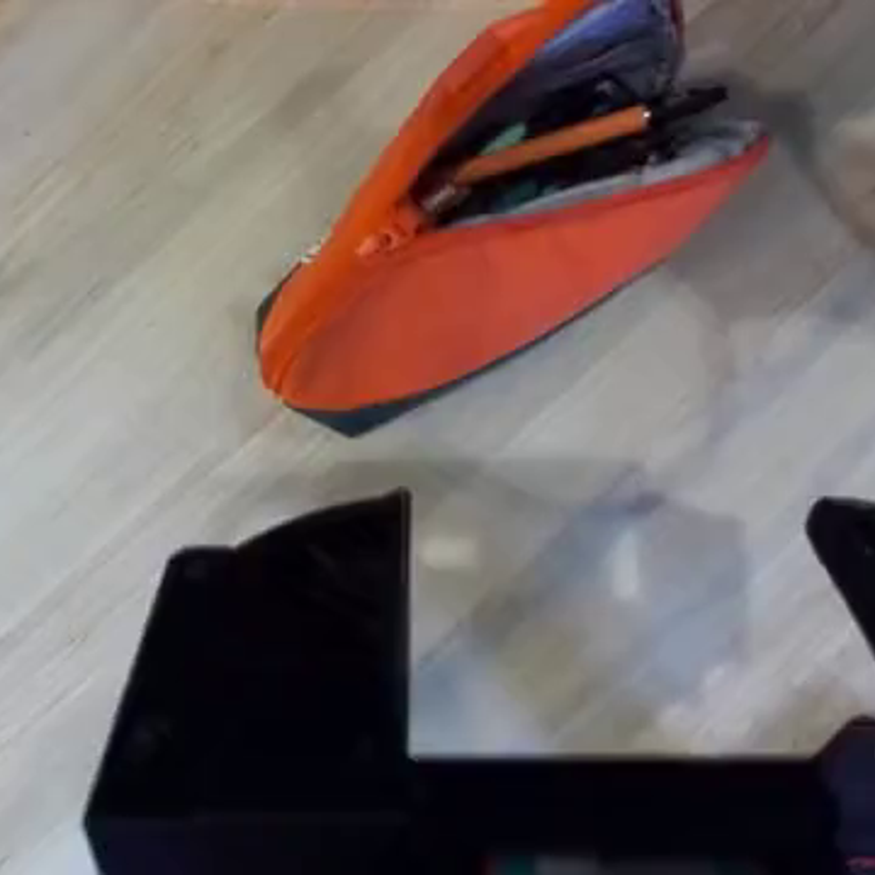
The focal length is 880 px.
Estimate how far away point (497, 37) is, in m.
0.314
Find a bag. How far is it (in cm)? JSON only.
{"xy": [453, 271], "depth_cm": 34.2}
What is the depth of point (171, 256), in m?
0.424
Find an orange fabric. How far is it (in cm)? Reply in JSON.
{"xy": [399, 314], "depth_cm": 35.1}
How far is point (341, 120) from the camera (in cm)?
42.8
